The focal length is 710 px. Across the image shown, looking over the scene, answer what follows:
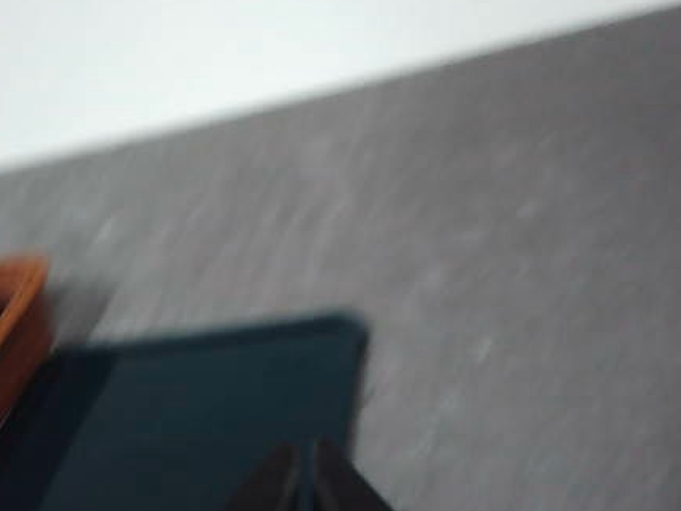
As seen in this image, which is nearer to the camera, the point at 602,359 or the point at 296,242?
the point at 602,359

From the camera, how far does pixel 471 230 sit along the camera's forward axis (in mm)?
511

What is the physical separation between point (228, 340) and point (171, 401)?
58mm

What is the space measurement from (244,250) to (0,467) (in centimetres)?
24.2

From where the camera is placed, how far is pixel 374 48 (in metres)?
0.738

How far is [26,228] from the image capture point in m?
0.756

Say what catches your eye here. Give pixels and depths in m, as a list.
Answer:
- dark tray (179, 421): 0.453 m

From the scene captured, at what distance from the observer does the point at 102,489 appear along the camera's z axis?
429mm

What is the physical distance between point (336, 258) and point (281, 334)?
3.25 inches

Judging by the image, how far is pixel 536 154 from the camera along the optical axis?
1.822 ft

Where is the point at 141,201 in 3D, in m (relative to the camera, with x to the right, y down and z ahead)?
(-0.201, -0.055, 0.716)

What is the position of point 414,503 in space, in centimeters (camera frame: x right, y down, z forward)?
(3.7, 12.6, 36.0)

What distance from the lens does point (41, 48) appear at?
2.621 feet

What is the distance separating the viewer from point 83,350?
546mm

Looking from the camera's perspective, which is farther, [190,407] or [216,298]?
[216,298]

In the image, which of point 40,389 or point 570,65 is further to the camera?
point 570,65

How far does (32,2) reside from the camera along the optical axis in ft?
2.512

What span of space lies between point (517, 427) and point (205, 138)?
520 millimetres
